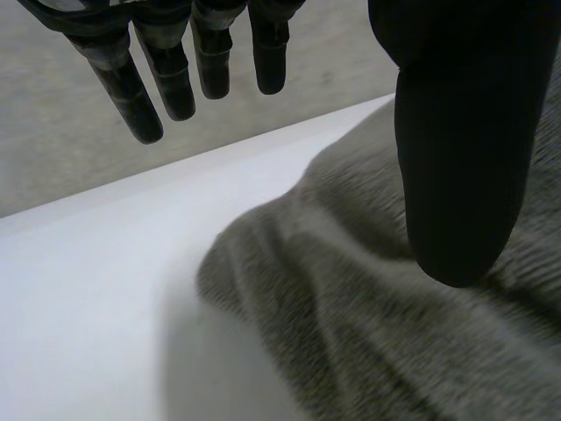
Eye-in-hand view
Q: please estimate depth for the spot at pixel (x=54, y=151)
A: The depth is 605 mm.
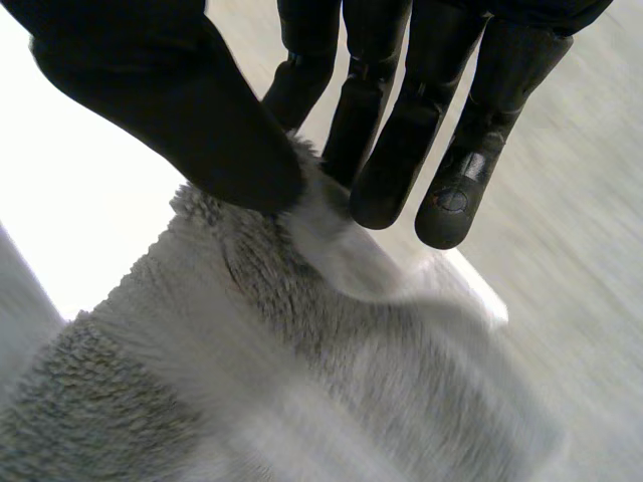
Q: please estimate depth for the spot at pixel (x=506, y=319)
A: The depth is 540 mm.
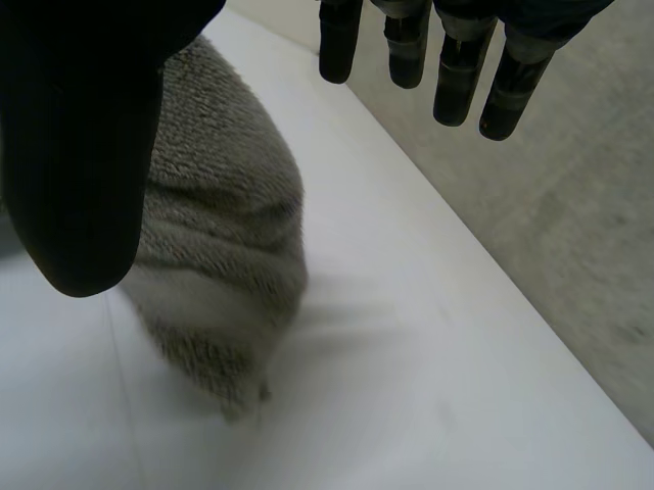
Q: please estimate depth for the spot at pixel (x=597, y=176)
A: The depth is 520 mm.
